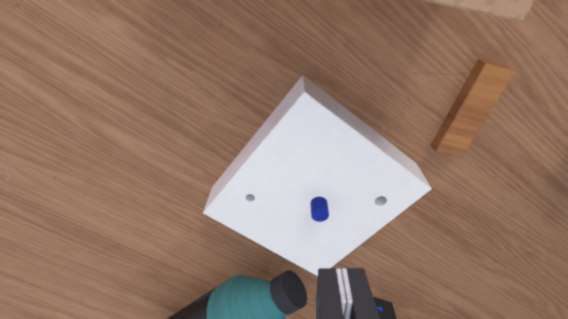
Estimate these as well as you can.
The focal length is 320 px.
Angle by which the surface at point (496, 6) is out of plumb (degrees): 90
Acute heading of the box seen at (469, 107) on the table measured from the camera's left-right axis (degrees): 76
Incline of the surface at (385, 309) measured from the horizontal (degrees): 90
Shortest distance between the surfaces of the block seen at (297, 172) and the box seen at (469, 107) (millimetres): 16
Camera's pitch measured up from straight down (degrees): 31
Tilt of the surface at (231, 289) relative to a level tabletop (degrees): 83
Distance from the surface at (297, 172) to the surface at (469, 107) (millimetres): 112
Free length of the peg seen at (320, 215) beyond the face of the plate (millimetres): 12
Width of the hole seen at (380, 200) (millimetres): 8
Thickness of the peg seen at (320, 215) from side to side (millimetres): 12
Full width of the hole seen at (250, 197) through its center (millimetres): 7
